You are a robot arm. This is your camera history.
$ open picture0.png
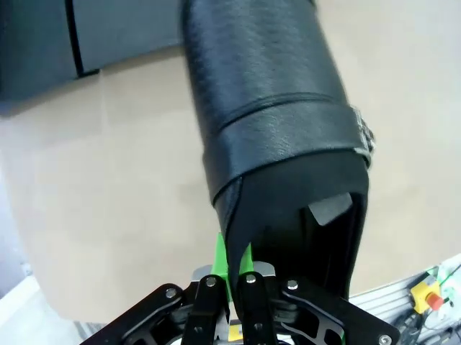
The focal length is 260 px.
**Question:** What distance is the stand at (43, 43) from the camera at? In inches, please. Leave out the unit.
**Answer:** 8.8

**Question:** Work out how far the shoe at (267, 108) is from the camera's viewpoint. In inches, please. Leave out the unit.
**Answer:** 3.6

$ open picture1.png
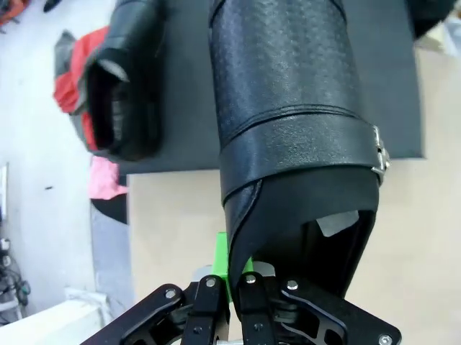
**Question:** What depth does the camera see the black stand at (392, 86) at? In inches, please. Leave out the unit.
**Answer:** 11.1

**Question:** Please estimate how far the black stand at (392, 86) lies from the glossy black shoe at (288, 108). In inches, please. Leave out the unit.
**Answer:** 11.2

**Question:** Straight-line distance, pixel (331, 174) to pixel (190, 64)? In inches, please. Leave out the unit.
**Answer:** 11.5

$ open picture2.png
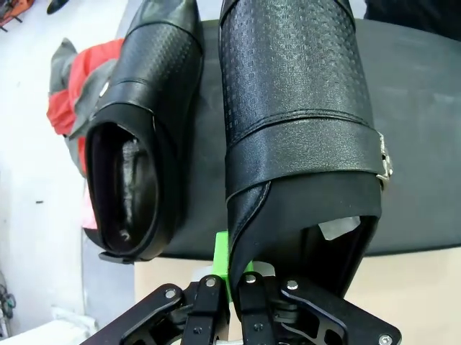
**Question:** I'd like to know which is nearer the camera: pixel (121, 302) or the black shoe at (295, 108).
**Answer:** black shoe at (295, 108)

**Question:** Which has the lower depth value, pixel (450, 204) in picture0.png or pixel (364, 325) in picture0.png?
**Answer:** pixel (364, 325) in picture0.png

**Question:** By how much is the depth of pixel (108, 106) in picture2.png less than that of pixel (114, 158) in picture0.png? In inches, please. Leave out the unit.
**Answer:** 6.1

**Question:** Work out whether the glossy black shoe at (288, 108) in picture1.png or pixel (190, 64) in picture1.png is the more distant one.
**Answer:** pixel (190, 64) in picture1.png

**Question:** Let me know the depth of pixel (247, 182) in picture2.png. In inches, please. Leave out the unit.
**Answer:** 3.8

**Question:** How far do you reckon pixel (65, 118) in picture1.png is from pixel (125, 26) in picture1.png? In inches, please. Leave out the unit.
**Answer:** 67.8

